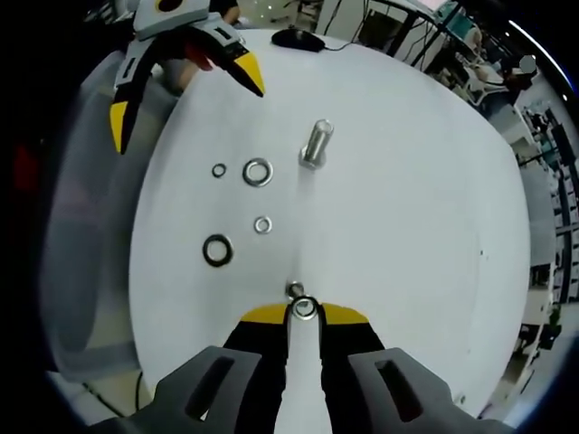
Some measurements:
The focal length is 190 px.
When you look at this picture and think about how far things are from the camera, which would you say is nearer, the spot at (x=158, y=281) or the spot at (x=350, y=132)?
Options: the spot at (x=158, y=281) | the spot at (x=350, y=132)
the spot at (x=158, y=281)
Guess how far the spot at (x=405, y=95) is from the lens.
Options: 154 millimeters | 507 millimeters | 279 millimeters | 85 millimeters
279 millimeters
How far from the camera would you say the spot at (x=211, y=201) is?
Options: 201 millimeters | 700 millimeters | 375 millimeters
201 millimeters
